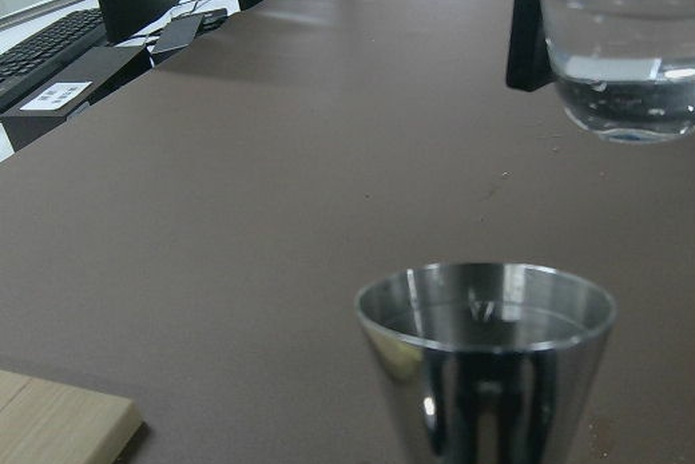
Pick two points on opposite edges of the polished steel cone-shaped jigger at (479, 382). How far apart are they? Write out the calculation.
Actual span ≈ 3.6 cm
Edge pixels: (384, 382), (591, 382)
Span in the image = 591 − 384 = 207 px
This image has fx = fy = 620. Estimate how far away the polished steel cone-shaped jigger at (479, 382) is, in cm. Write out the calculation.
Distance from the camera = focal length × actual span ÷ span in the image = 620 × 3.6 ÷ 207 = 10.8 cm
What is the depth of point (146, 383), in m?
0.347
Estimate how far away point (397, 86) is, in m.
0.678
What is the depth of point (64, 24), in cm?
115.0
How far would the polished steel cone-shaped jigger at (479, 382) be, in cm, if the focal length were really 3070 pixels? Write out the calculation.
Distance from the camera = focal length × actual span ÷ span in the image = 3070 × 3.6 ÷ 207 = 53.4 cm
